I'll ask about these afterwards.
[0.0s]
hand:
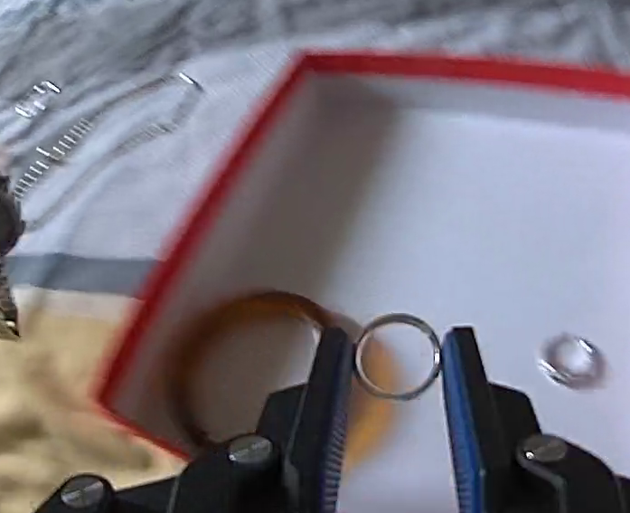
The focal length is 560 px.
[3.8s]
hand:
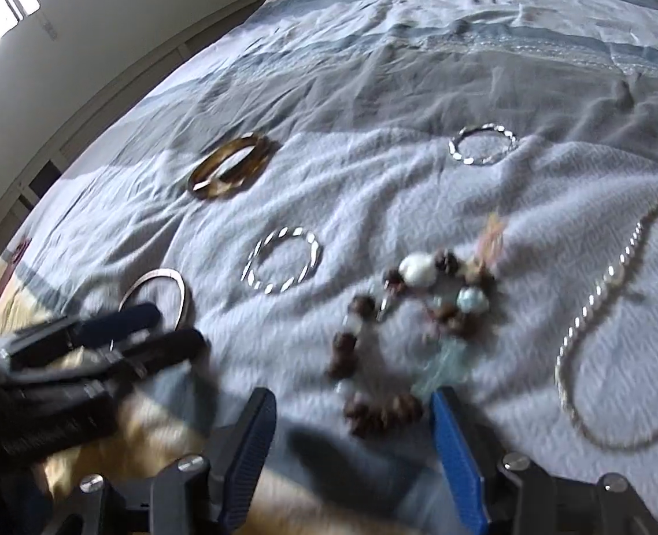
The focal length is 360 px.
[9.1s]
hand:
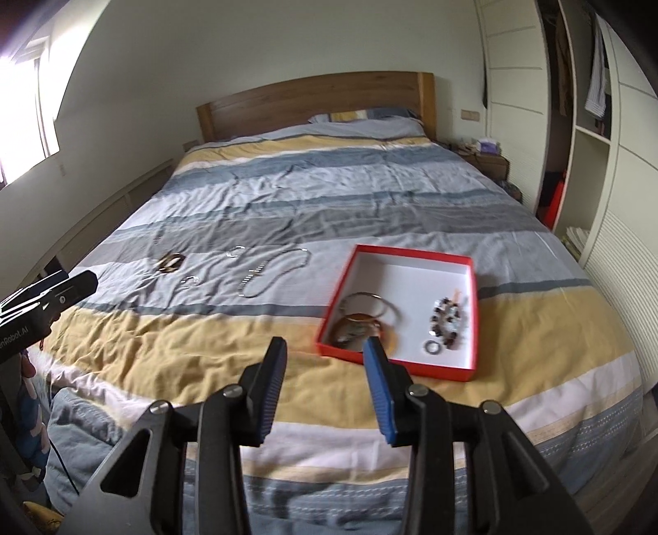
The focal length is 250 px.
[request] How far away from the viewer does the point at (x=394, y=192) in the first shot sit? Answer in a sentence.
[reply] From the look of it, the point at (x=394, y=192) in the first shot is 0.259 meters from the camera.
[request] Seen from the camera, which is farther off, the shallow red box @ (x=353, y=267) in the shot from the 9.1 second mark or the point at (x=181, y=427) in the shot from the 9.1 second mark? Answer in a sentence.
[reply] When the shallow red box @ (x=353, y=267) in the shot from the 9.1 second mark and the point at (x=181, y=427) in the shot from the 9.1 second mark are compared by camera distance, the farther is the shallow red box @ (x=353, y=267) in the shot from the 9.1 second mark.
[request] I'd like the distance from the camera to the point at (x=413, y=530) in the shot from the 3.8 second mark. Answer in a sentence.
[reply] Seen from the camera, the point at (x=413, y=530) in the shot from the 3.8 second mark lies at a depth of 0.085 meters.
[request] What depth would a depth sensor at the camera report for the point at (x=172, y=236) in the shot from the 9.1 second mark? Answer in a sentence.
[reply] The depth at the point at (x=172, y=236) in the shot from the 9.1 second mark is 0.687 meters.
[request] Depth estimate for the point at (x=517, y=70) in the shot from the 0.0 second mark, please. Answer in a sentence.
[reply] The camera sees the point at (x=517, y=70) in the shot from the 0.0 second mark at a depth of 0.235 meters.
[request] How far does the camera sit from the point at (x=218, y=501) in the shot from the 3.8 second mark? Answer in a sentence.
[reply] The point at (x=218, y=501) in the shot from the 3.8 second mark has a depth from the camera of 0.064 meters.
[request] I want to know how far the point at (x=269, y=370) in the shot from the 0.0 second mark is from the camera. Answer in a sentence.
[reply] Seen from the camera, the point at (x=269, y=370) in the shot from the 0.0 second mark lies at a depth of 0.224 meters.
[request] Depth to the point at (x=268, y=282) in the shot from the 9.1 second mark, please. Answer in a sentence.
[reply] In camera coordinates, the point at (x=268, y=282) in the shot from the 9.1 second mark has a depth of 0.460 meters.
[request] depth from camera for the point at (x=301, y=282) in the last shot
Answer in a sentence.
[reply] The distance from the camera to the point at (x=301, y=282) in the last shot is 0.450 meters.
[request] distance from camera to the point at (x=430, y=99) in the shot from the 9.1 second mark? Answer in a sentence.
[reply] The range from the camera to the point at (x=430, y=99) in the shot from the 9.1 second mark is 1.401 meters.
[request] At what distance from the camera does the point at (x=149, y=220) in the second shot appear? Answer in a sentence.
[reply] In camera coordinates, the point at (x=149, y=220) in the second shot has a depth of 0.262 meters.
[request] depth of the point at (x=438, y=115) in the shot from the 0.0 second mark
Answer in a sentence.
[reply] The z-distance from the camera to the point at (x=438, y=115) in the shot from the 0.0 second mark is 0.277 meters.
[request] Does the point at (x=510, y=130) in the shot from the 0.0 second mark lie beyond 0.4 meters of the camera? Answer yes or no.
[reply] no
